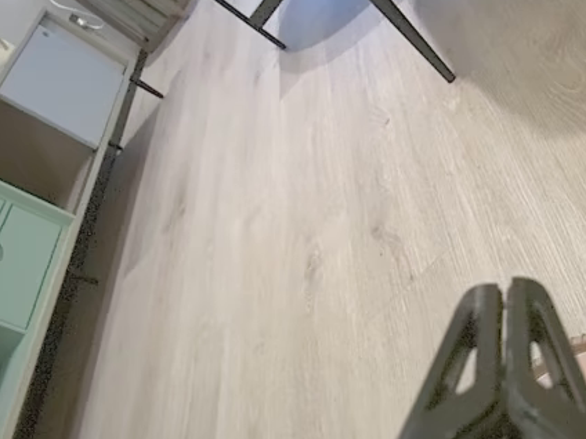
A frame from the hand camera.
**Question:** Compare the depth of point (541, 147) and point (239, 271). Which is farther?
a. point (541, 147)
b. point (239, 271)
**Answer:** b

**Question:** Determine whether point (582, 218) is located at a distance greater than 5 ft from the camera.
a. Yes
b. No
**Answer:** b

**Question:** Compute the depth of point (181, 395) in camera coordinates.
a. 9.7 ft
b. 4.6 ft
**Answer:** b

**Question:** please estimate depth for point (116, 181)
a. 2.1 ft
b. 1.0 ft
c. 9.5 ft
d. 4.4 ft
**Answer:** c

**Question:** How far is point (541, 147) from point (116, 181)?
a. 7.5 ft
b. 12.3 ft
**Answer:** a

**Question:** From where this photo was taken, how far away is point (55, 21)?
a. 5.3 ft
b. 9.4 ft
c. 16.6 ft
d. 29.5 ft
**Answer:** b

**Question:** I want to know how far point (115, 108) is from the camera.
a. 8.8 ft
b. 12.7 ft
**Answer:** a

